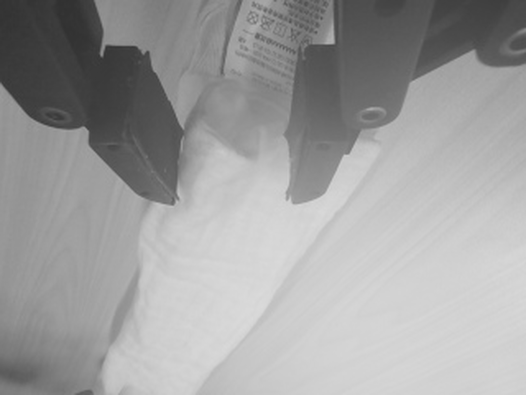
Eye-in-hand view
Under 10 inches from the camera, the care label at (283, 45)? Yep
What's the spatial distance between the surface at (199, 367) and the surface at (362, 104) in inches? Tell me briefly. Roughly 7.2 inches.
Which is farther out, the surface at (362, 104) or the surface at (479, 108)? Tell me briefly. the surface at (479, 108)
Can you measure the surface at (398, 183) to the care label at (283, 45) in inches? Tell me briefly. About 2.9 inches, straight-line.
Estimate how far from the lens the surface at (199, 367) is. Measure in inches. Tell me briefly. Looks like 7.9 inches.
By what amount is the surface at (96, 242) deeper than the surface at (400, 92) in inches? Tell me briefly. Estimated 5.4 inches.
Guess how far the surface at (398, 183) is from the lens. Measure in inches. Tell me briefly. Somewhere near 5.9 inches.
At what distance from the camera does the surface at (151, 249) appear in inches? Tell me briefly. Looks like 6.4 inches.
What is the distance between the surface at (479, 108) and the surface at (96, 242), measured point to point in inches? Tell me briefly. About 7.7 inches, straight-line.
